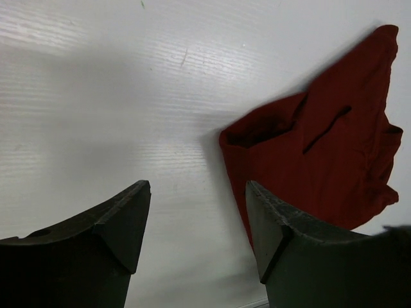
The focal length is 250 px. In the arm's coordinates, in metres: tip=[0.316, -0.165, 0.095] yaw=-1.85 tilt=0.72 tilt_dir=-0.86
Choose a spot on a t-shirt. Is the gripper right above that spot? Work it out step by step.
T-shirt: pixel (327, 147)
Going straight down, the gripper lands at: (159, 150)
Error right in the image ~ 0.200 m
Error up in the image ~ -0.019 m
Image right, in the arm's axes = (cos(yaw), sin(yaw)) = (cos(-1.85), sin(-1.85)) = (-0.276, -0.961)
Image up, in the arm's axes = (-sin(yaw), cos(yaw)) = (0.961, -0.276)
Move = error right * image right + error up * image up = 0.200 * (-0.276, -0.961) + (-0.019) * (0.961, -0.276) = (-0.073, -0.187) m
Goal = tip + move = (0.316, -0.165) + (-0.073, -0.187) = (0.243, -0.352) m
Distance to move = sqrt((-0.073)**2 + (-0.187)**2) = 0.201 m
Lined up (within 0.02 m)? 0.201 >= 0.02, so no
